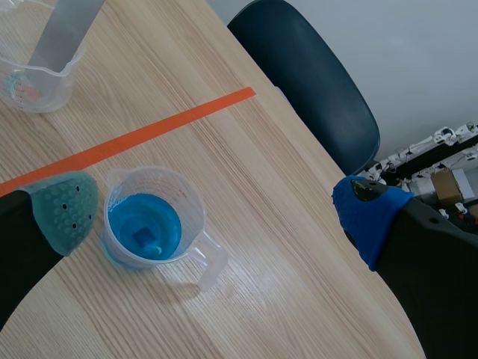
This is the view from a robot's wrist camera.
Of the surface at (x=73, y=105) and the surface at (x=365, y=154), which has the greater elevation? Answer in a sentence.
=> The surface at (x=365, y=154) is higher.
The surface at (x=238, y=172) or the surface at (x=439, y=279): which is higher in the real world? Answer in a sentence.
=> It's the surface at (x=439, y=279).
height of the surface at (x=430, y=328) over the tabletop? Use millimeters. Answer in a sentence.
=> Its height is 293 mm.
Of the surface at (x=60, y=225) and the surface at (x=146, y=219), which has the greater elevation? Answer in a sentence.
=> The surface at (x=60, y=225) is higher.
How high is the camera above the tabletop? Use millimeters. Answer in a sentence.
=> The camera is at 341 mm.
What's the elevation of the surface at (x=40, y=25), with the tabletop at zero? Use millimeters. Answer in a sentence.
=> It's 61 mm up.
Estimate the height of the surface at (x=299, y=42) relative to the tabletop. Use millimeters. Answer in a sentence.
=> Its height is 56 mm.
